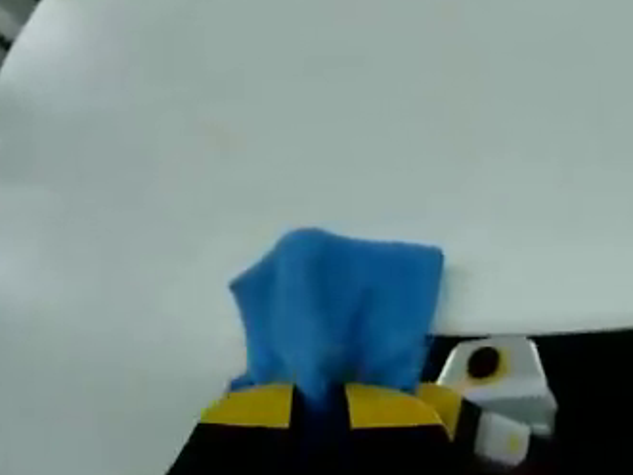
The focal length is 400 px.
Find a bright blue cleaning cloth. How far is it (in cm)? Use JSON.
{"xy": [339, 309], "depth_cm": 11.3}
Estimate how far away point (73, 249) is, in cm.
23.4
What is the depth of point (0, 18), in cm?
304.9
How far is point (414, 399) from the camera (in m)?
0.09
